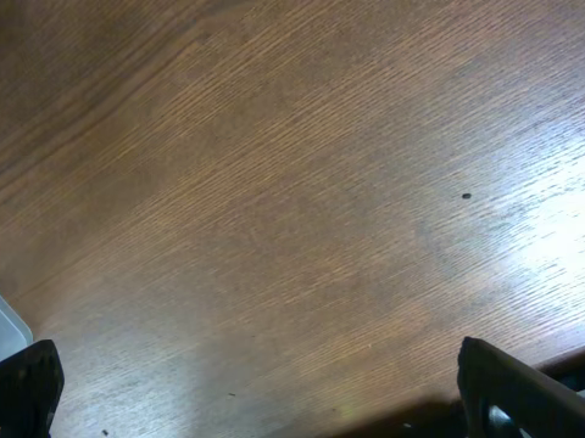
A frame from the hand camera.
1. Please tell me the depth of point (104,96) as seen from the camera. Reply in plain English.
It's about 25.4 cm away.
2. Give me the direct distance from point (182,152) to point (104,96). Reply in plain English.
Roughly 6.5 cm in a straight line.
3. Let me know whether point (361,351) is farther from the camera than 18 cm.
Yep.
4. What's the camera's distance to point (163,309)? Reply in plain English.
Maybe 29.9 cm.
5. So how far away from us is point (339,312) in this picture? Reply in plain English.
It's about 29.0 cm away.
6. How far away does point (182,152) sit from the point where this was shot? Reply in plain English.
26.2 cm, roughly.
7. What's nearer the camera in this picture, point (260,278) or point (378,39)? Reply in plain English.
It looks like point (378,39) is nearer.
